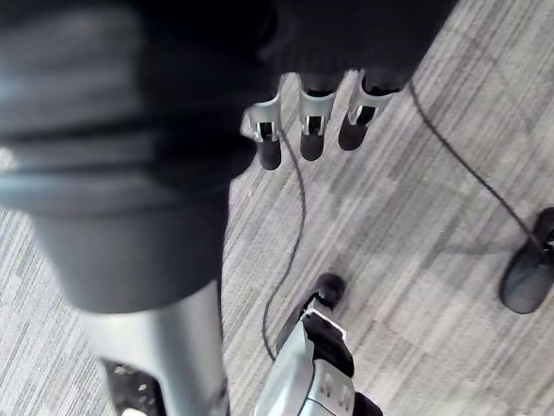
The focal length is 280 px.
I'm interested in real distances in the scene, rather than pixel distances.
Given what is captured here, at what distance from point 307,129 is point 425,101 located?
492mm

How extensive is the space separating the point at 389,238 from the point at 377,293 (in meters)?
0.117

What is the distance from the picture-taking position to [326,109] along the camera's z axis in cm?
16.0

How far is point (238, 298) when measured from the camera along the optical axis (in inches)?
24.07

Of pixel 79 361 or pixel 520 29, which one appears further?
pixel 79 361

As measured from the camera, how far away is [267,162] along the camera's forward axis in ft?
0.638

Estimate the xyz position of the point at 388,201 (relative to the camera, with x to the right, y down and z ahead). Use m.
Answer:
(0.224, -0.012, 0.575)

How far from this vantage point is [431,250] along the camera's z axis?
1.902ft

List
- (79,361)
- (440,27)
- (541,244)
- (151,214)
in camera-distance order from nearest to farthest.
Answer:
(151,214) → (440,27) → (541,244) → (79,361)

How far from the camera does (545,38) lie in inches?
21.54

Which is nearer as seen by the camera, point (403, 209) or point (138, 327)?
point (138, 327)

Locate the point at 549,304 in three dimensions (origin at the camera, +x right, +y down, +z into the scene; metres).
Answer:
(0.558, 0.198, 0.574)

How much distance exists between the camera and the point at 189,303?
77 mm

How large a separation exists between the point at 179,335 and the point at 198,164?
4.9 centimetres

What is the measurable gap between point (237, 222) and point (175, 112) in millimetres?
547

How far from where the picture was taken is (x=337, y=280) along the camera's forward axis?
0.588 meters

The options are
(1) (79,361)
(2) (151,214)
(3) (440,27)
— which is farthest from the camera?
(1) (79,361)

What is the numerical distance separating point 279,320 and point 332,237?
214 millimetres

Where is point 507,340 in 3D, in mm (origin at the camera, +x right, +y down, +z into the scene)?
(481, 276, 585)

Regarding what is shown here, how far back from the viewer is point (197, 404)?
0.096m

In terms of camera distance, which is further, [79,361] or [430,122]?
[79,361]

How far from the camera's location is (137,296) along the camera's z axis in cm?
7.0

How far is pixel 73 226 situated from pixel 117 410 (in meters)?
0.082
